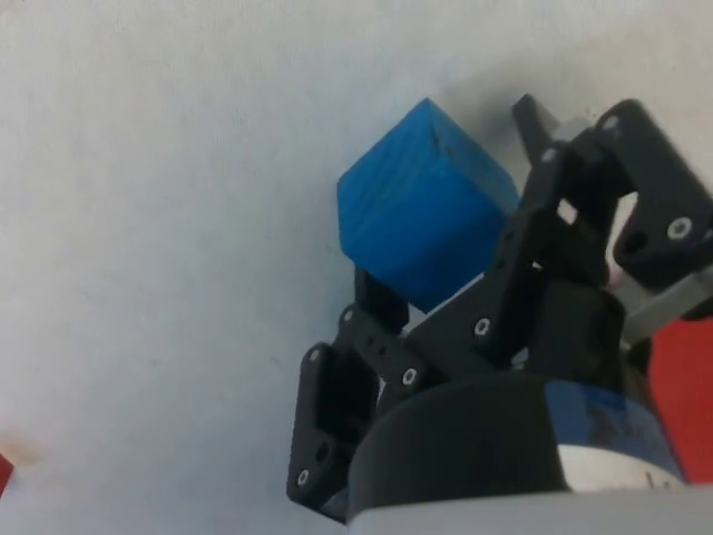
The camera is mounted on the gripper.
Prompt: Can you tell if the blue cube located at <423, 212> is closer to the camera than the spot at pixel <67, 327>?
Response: yes

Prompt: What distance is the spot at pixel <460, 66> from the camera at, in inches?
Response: 9.5 in

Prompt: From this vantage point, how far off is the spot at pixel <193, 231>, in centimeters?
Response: 28.2 cm

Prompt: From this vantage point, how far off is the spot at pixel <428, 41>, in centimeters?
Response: 23.6 cm

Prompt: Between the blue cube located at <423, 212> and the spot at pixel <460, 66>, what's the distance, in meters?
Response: 0.060 m

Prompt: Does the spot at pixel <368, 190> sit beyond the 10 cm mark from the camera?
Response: yes

